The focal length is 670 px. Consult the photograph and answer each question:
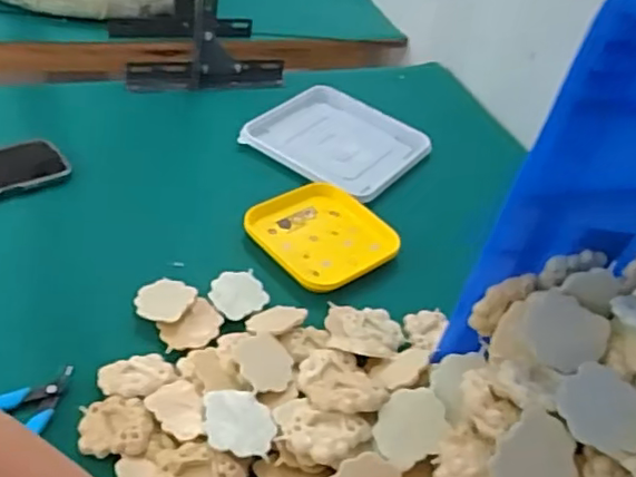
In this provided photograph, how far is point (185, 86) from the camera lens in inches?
39.07

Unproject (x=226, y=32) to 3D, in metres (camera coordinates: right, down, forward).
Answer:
(-0.159, -0.357, 1.159)

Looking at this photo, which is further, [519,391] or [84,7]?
[84,7]

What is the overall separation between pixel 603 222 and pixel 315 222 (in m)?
0.36

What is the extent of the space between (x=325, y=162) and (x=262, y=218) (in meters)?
0.17

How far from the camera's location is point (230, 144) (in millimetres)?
894

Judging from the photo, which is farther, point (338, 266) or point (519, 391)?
point (338, 266)

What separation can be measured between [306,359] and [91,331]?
204 mm

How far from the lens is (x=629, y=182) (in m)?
0.50

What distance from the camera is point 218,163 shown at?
858 mm

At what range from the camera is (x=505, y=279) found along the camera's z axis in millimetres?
531

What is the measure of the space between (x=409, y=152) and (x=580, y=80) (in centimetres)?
52.0

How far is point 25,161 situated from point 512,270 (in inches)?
22.77

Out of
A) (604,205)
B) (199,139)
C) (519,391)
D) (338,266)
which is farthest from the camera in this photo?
(199,139)

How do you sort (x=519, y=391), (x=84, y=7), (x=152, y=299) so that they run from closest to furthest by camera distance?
(x=519, y=391), (x=152, y=299), (x=84, y=7)

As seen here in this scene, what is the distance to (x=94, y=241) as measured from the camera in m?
0.73

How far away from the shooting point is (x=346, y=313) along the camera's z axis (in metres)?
0.69

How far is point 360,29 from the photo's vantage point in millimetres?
1497

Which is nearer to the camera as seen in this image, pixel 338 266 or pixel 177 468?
pixel 177 468

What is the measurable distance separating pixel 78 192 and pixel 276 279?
263 millimetres

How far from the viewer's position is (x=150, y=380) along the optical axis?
0.58m

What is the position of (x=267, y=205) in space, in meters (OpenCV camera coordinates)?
(-0.060, -0.039, 0.794)

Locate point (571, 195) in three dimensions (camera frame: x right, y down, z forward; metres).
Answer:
(0.186, -0.031, 0.487)
